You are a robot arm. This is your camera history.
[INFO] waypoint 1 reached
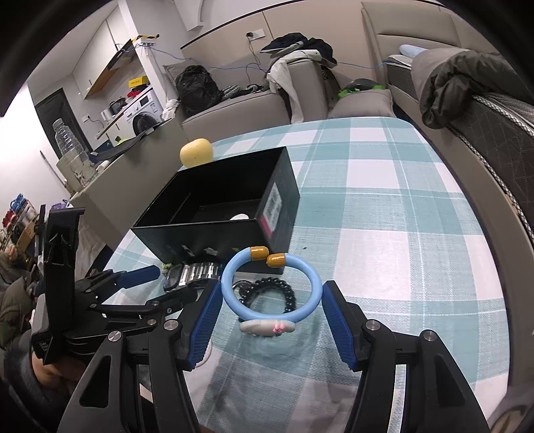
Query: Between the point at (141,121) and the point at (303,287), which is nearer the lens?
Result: the point at (303,287)
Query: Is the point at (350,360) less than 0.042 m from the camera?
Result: nope
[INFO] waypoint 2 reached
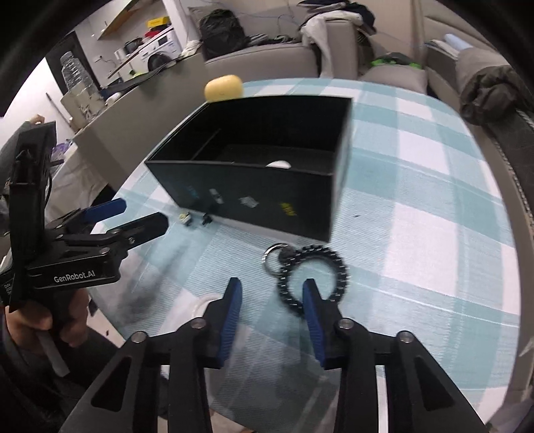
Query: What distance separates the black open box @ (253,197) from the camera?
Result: 0.146 m
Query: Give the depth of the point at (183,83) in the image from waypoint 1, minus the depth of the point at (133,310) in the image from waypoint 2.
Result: 1.062 m
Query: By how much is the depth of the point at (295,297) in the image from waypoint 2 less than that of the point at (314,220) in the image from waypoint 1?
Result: 0.088 m
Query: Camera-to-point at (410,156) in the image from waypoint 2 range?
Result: 0.196 m
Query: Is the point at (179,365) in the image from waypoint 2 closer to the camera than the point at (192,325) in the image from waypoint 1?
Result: yep
